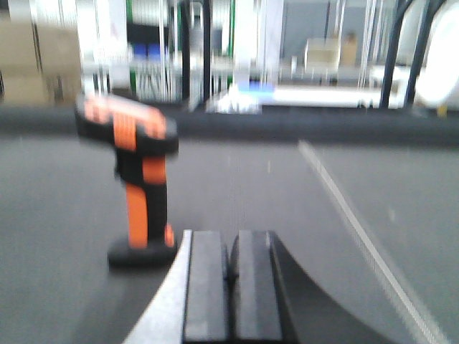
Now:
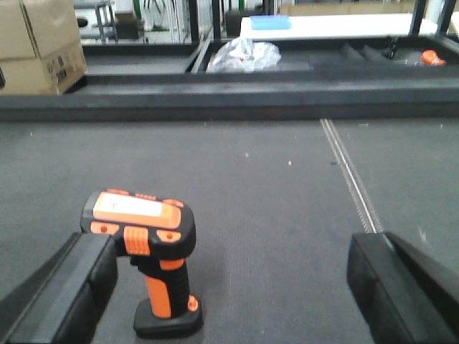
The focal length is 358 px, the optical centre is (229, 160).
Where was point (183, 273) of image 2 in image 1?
[162, 193]
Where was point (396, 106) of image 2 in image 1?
[367, 134]
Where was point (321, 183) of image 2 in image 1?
[298, 180]
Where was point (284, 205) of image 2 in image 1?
[262, 192]
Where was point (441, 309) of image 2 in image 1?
on the gripper
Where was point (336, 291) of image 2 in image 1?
[309, 246]
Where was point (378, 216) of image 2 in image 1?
[350, 202]
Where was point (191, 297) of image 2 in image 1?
[168, 231]
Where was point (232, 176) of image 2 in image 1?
[213, 173]
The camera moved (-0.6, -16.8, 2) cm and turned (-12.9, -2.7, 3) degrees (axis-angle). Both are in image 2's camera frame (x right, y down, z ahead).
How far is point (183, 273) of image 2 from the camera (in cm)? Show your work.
Match in image 1: (162, 193)
Lens distortion: small
Corrected for the turn = (162, 193) rotated by (12.9, 2.7, -3) degrees = (179, 115)
Shift in y = 115 − 273 = -158 px
Pixels from centre = 115 − 160 = -45 px
Depth = (focal length × move down − pixels from centre × move ahead) ÷ shift = (358 × (-16.8) − (-45) × 2) ÷ (-158) = (-6014.4 − (-90)) ÷ (-158) = -5924.4 ÷ (-158) = 37.5 cm
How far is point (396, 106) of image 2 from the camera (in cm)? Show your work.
Match in image 1: (367, 134)
Lens distortion: small
Corrected for the turn = (367, 134) rotated by (12.9, 2.7, -3) degrees = (390, 40)
Shift in y = 40 − 106 = -66 px
Pixels from centre = 40 − 160 = -120 px
Depth = (focal length × move down − pixels from centre × move ahead) ÷ shift = (358 × (-16.8) − (-120) × 2) ÷ (-66) = (-6014.4 − (-240)) ÷ (-66) = -5774.4 ÷ (-66) = 87.5 cm
